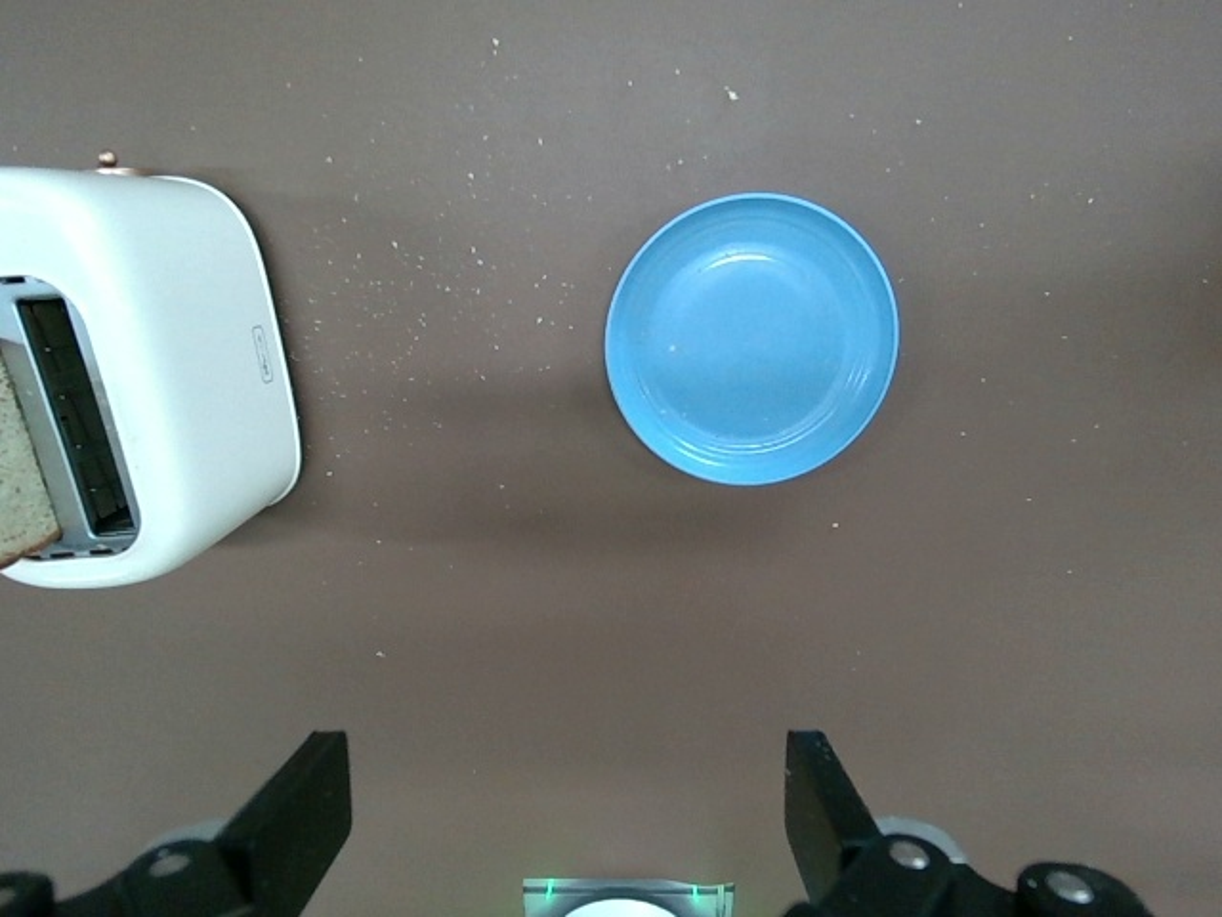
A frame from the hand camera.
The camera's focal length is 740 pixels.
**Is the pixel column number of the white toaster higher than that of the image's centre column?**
No

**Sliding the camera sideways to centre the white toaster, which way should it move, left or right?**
Left

